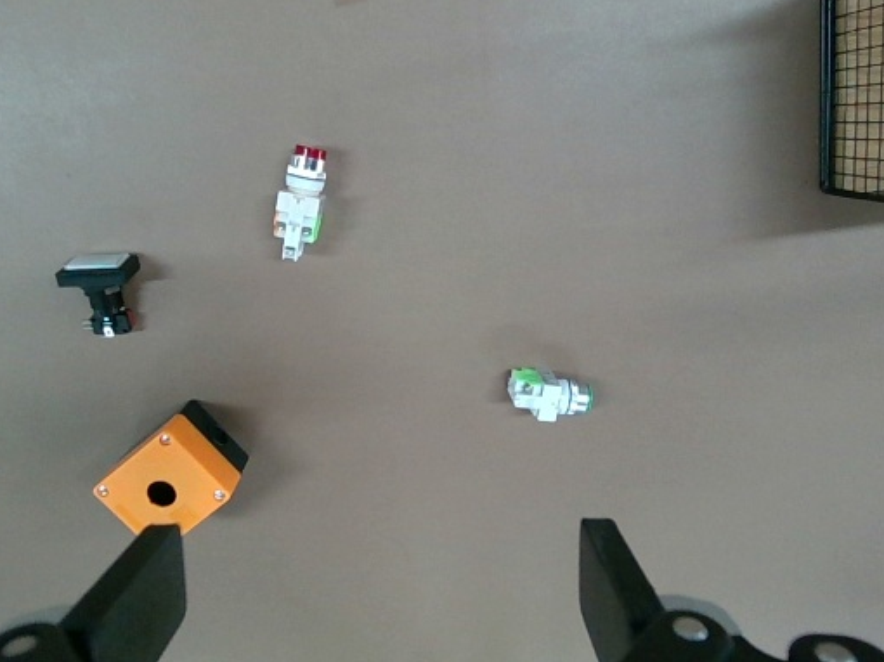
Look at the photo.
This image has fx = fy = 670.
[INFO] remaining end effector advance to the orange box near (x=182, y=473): 0.316 metres
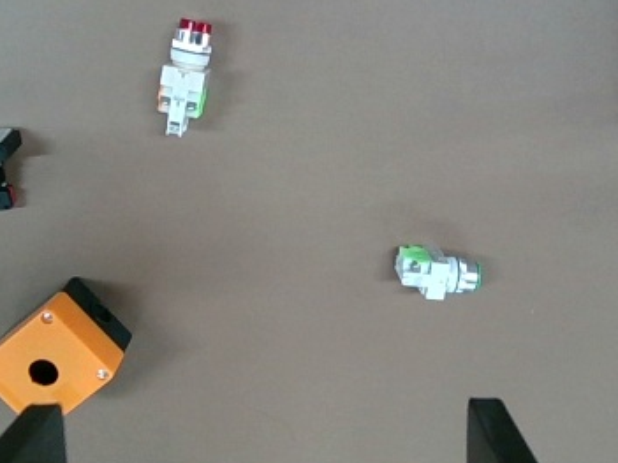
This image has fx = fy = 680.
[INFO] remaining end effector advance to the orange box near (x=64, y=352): 0.316 metres
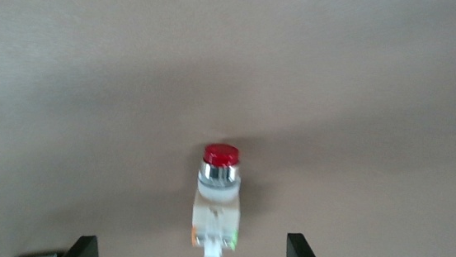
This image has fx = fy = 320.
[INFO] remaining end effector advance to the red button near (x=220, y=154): 0.057 metres
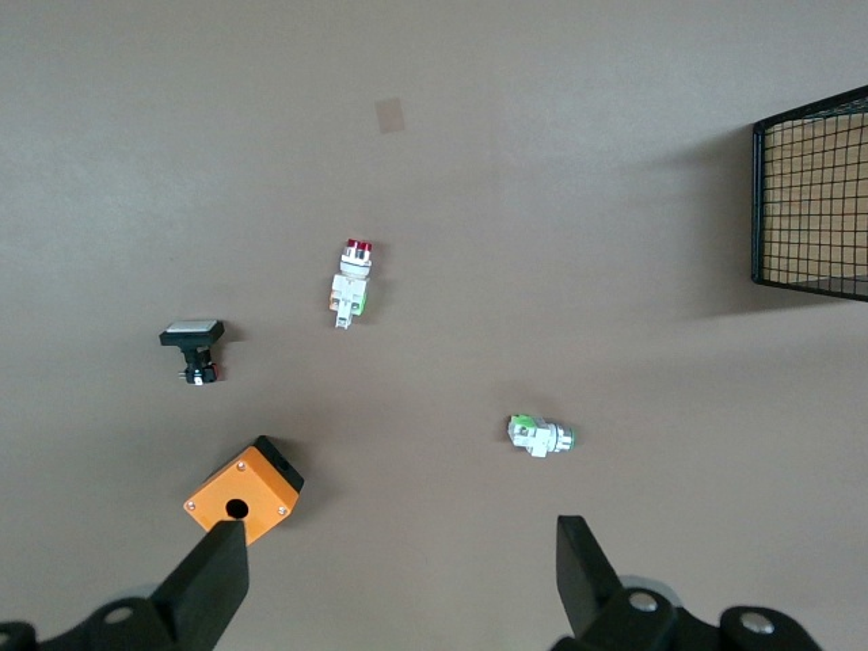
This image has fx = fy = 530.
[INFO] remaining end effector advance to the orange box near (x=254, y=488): 0.315 metres
